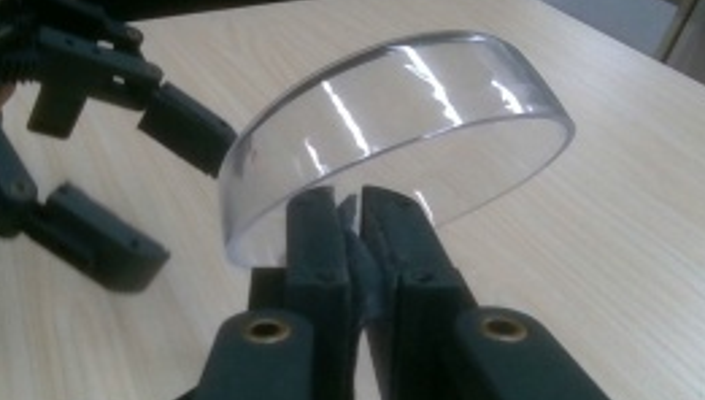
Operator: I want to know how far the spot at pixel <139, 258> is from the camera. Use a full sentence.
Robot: The photo places the spot at pixel <139, 258> at a depth of 176 mm.
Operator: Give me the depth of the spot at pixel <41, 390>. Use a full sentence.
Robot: The camera depth at the spot at pixel <41, 390> is 229 mm.
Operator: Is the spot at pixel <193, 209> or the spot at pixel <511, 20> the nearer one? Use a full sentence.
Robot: Comparing the spot at pixel <193, 209> with the spot at pixel <511, 20>, the nearer to the camera is the spot at pixel <193, 209>.
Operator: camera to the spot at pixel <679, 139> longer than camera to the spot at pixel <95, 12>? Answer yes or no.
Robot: Yes.
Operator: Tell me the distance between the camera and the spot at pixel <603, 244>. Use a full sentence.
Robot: Measured from the camera, the spot at pixel <603, 244> is 351 mm away.
